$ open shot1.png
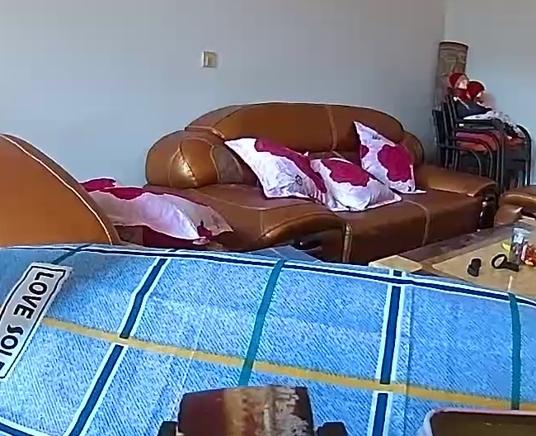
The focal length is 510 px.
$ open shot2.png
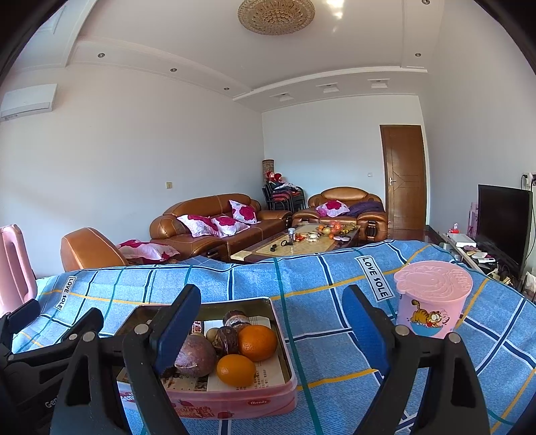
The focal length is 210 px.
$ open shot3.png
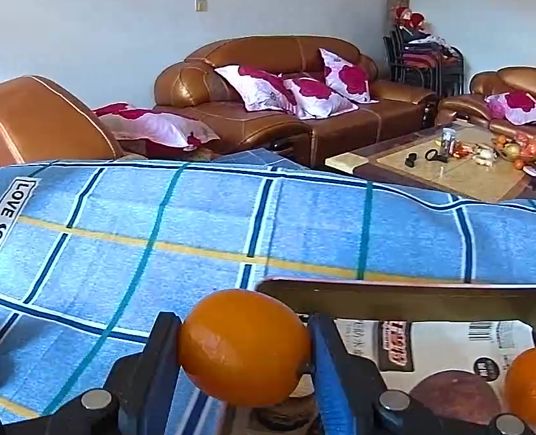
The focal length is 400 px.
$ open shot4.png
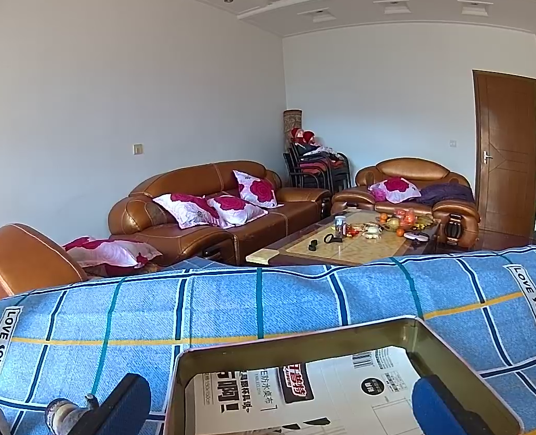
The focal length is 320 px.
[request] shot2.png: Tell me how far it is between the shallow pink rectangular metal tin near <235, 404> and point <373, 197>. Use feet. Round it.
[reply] 13
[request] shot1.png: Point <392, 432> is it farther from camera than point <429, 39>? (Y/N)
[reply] N
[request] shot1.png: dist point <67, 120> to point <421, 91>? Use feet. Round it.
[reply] 10
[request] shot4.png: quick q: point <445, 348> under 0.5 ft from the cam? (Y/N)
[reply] N
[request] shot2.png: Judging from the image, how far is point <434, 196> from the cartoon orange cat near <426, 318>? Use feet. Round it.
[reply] 14
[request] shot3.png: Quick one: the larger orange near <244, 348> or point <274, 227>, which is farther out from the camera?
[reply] point <274, 227>
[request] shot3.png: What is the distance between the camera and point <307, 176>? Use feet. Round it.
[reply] 1
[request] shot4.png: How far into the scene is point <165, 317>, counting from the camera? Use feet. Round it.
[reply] 1
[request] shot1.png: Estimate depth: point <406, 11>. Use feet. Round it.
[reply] 13
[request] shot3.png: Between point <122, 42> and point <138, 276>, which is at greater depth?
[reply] point <122, 42>
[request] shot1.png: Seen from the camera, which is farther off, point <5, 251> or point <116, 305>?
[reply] point <5, 251>
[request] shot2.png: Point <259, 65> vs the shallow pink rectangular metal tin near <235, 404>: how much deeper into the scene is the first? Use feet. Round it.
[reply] 8
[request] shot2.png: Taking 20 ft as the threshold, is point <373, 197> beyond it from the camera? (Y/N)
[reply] N
